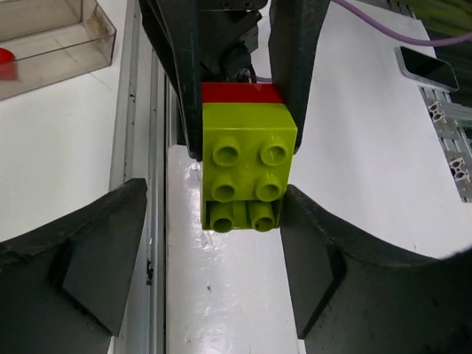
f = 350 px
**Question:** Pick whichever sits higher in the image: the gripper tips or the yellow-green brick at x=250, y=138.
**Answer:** the yellow-green brick at x=250, y=138

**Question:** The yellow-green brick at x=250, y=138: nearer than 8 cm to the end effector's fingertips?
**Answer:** yes

